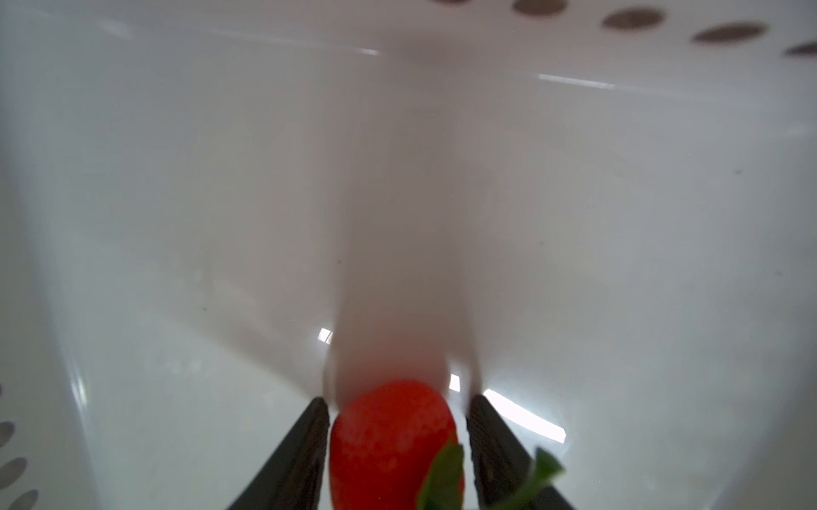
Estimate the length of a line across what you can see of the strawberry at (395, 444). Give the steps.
Real size ≈ 3.2 cm
Edge pixels: (330, 444), (445, 444)
Apparent size = 445 - 330 = 115 px
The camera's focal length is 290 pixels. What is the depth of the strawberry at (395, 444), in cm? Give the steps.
Depth = focal length · real size / apparent size = 290 · 3.2 / 115 = 8.1 cm
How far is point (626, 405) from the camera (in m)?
0.087
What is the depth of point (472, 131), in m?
0.069
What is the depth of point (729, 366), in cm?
8.0
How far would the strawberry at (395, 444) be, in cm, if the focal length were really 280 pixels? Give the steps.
Depth = focal length · real size / apparent size = 280 · 3.2 / 115 = 7.8 cm
